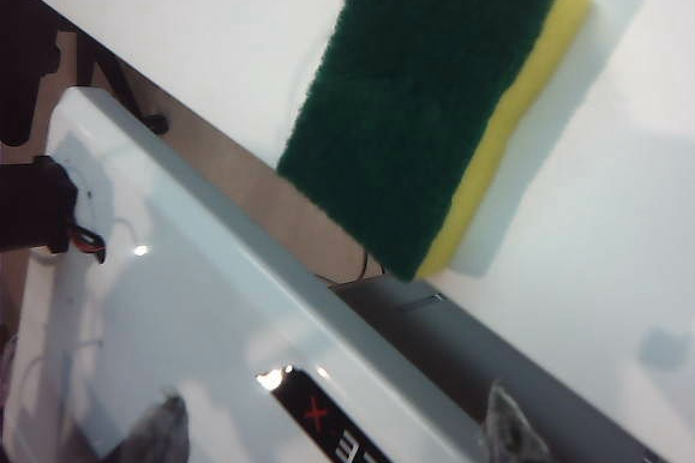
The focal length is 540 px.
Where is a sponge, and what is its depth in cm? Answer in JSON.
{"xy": [451, 34], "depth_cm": 16.0}
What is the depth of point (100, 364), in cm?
39.3
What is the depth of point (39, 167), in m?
0.391
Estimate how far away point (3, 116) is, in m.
1.470
